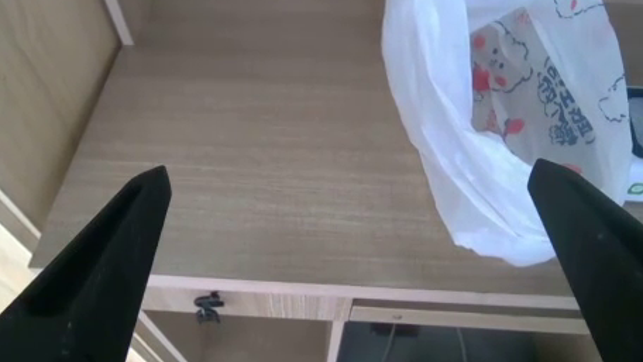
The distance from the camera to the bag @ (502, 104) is 54.1 cm.
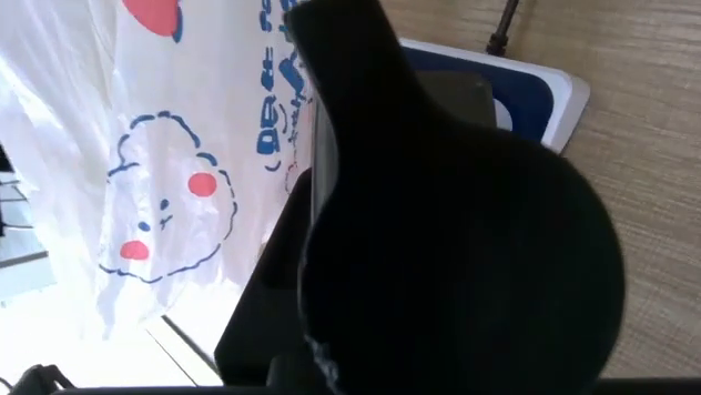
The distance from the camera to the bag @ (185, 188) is 18.5 cm.
